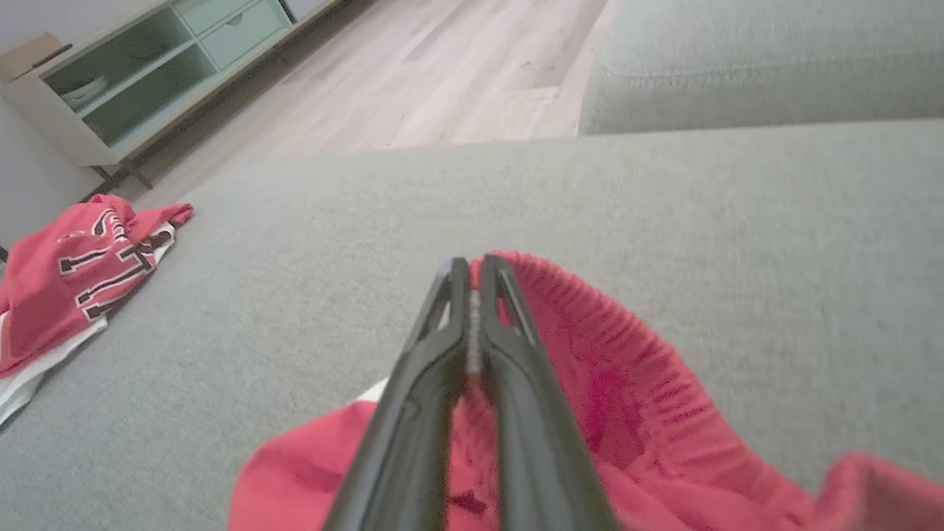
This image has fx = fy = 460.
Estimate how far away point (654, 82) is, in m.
0.396
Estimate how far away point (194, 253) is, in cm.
36.3
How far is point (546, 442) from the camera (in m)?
0.059
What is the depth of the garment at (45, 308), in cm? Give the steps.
True size ~ 7.5 cm
Edges: (5, 268), (80, 343)
Size in the image = sqrt((80 - 5)**2 + (343 - 268)**2) = 106 px
Depth = focal length * true size / size in the image = 460 * 7.5 / 106 = 32.5 cm
